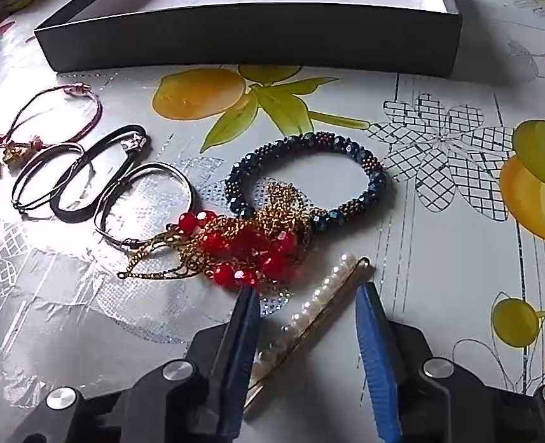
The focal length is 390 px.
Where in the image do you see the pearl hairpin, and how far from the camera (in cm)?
(319, 304), 12.8 cm

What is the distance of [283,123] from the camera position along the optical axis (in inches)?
7.44

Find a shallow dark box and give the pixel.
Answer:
[246, 40]

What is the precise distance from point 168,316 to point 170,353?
0.047 feet

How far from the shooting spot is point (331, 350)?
120 millimetres

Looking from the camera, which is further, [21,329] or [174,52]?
[174,52]

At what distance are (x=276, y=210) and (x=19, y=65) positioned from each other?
32.1 centimetres

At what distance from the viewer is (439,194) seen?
15.3 centimetres

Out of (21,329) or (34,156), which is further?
(34,156)

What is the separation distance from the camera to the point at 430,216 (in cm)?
14.7

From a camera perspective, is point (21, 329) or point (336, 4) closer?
point (21, 329)

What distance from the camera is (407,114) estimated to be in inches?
7.29

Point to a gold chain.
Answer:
[284,209]

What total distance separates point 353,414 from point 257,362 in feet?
0.111

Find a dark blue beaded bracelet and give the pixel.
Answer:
(310,180)

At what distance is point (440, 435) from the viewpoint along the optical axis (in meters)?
0.061

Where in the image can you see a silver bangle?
[144,199]

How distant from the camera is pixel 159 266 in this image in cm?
14.7

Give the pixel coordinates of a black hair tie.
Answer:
[100,180]

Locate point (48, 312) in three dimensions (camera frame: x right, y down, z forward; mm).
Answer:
(-92, 38, 138)

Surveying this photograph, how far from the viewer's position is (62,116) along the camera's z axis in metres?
0.222

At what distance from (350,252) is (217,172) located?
0.232ft

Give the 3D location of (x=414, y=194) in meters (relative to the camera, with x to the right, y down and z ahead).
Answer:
(0.059, -0.011, 0.154)
